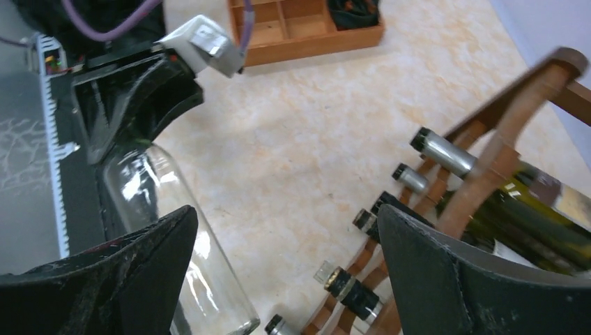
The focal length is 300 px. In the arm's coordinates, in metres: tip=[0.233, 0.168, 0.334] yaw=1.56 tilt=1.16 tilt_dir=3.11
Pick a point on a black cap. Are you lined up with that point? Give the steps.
Black cap: pixel (417, 143)
Going straight down, the gripper lands at: (279, 243)
Offset right in the picture ≈ 0.160 m
Offset up in the picture ≈ 0.108 m
Picture right, in the arm's axes = (cos(yaw), sin(yaw)) = (cos(1.56), sin(1.56)) = (0.011, 1.000)
Picture up, in the arm's axes = (-sin(yaw), cos(yaw)) = (-1.000, 0.011)
Move = offset right × picture right + offset up × picture up = 0.160 × (0.011, 1.000) + 0.108 × (-1.000, 0.011) = (-0.106, 0.161) m
Target = tip + move = (0.233, 0.168) + (-0.106, 0.161) = (0.127, 0.329) m
Distance to move = √((-0.106)² + 0.161²) = 0.193 m
Lined up (within 0.02 m)? 0.193 ≥ 0.02, so no
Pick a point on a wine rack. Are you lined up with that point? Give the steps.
Wine rack: pixel (546, 84)
Going straight down, the gripper lands at: (279, 243)
Offset right in the picture ≈ 0.222 m
Offset up in the picture ≈ 0.119 m
Picture right, in the arm's axes = (cos(yaw), sin(yaw)) = (cos(1.56), sin(1.56)) = (0.011, 1.000)
Picture up, in the arm's axes = (-sin(yaw), cos(yaw)) = (-1.000, 0.011)
Move = offset right × picture right + offset up × picture up = 0.222 × (0.011, 1.000) + 0.119 × (-1.000, 0.011) = (-0.117, 0.223) m
Target = tip + move = (0.233, 0.168) + (-0.117, 0.223) = (0.116, 0.391) m
Distance to move = √((-0.117)² + 0.223²) = 0.252 m
Lined up (within 0.02 m)? 0.252 ≥ 0.02, so no
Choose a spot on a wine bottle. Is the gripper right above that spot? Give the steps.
Wine bottle: pixel (544, 207)
Going straight down, the gripper lands at: (279, 243)
Offset right in the picture ≈ 0.261 m
Offset up in the picture ≈ 0.026 m
Picture right, in the arm's axes = (cos(yaw), sin(yaw)) = (cos(1.56), sin(1.56)) = (0.011, 1.000)
Picture up, in the arm's axes = (-sin(yaw), cos(yaw)) = (-1.000, 0.011)
Move = offset right × picture right + offset up × picture up = 0.261 × (0.011, 1.000) + 0.026 × (-1.000, 0.011) = (-0.023, 0.261) m
Target = tip + move = (0.233, 0.168) + (-0.023, 0.261) = (0.210, 0.429) m
Distance to move = √((-0.023)² + 0.261²) = 0.262 m
Lined up (within 0.02 m)? 0.262 ≥ 0.02, so no
